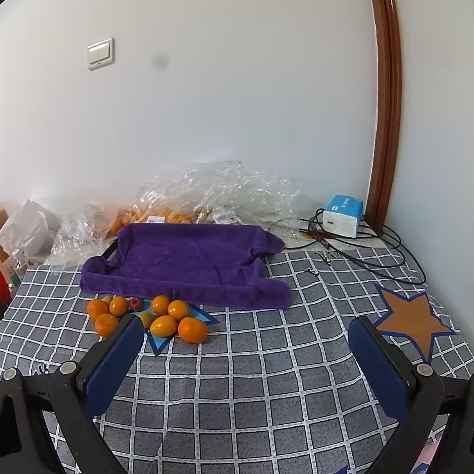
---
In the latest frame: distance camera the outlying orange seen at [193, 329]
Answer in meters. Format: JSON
{"estimate_m": 0.312}

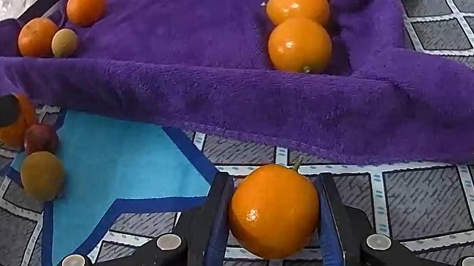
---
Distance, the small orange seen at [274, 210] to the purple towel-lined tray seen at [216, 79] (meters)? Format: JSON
{"estimate_m": 0.064}

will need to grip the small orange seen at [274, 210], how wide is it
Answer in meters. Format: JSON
{"estimate_m": 0.030}

